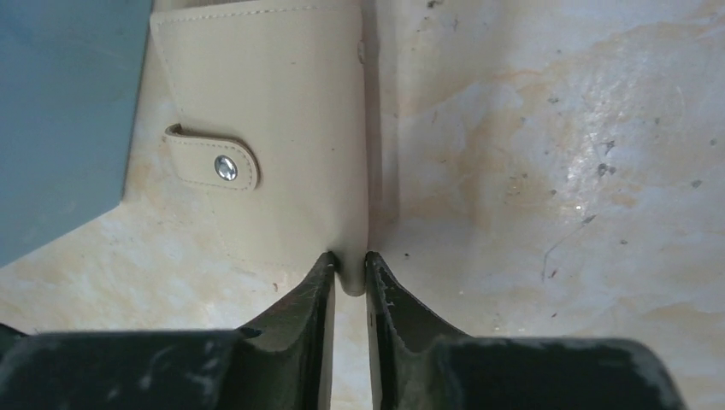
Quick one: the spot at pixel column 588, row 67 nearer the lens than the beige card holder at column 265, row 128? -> yep
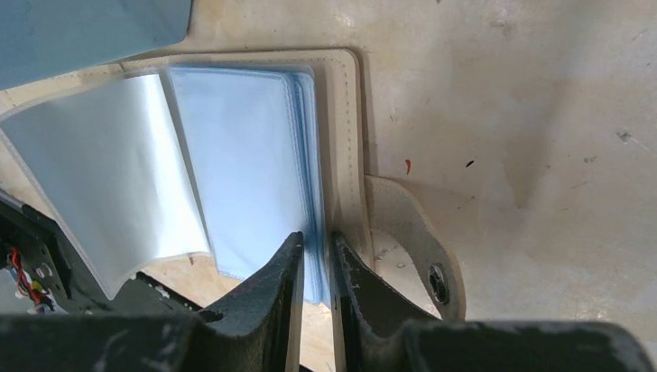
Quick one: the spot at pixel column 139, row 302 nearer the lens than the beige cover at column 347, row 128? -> nope
